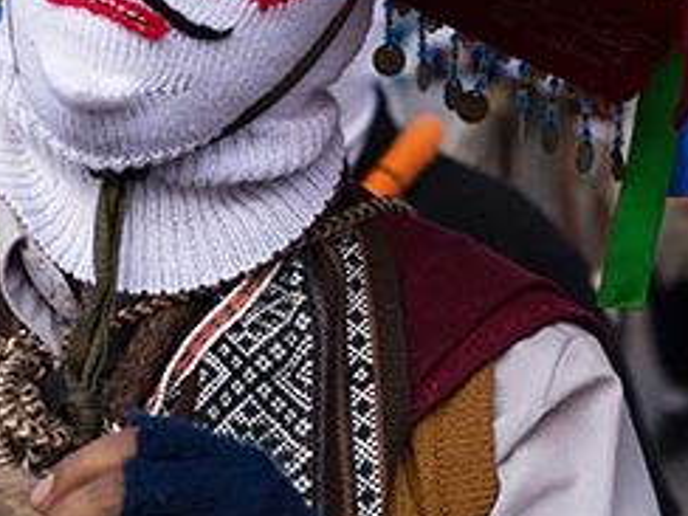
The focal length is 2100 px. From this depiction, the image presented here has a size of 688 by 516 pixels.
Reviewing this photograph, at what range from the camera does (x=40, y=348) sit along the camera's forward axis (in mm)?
1696

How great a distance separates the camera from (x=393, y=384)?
5.59 ft

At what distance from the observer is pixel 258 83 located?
5.66 feet

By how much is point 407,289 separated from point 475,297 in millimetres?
60

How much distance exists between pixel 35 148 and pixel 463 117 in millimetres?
420

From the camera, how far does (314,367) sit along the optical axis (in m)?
1.72

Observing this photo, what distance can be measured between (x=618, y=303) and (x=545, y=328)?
216 mm

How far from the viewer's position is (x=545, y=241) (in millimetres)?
3014

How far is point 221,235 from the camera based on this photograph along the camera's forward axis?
1758 mm

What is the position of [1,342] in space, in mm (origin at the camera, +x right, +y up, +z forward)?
(-274, -68, 1669)

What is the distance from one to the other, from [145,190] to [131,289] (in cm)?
8

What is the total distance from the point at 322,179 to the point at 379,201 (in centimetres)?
7

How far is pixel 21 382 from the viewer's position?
1.63 meters

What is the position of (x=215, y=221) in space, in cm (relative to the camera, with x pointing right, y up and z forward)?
(-11, 3, 176)

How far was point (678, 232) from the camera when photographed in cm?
673

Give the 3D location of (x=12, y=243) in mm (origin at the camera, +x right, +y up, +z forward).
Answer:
(-276, 12, 1740)

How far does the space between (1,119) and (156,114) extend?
0.17m

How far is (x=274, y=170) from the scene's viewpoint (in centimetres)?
176
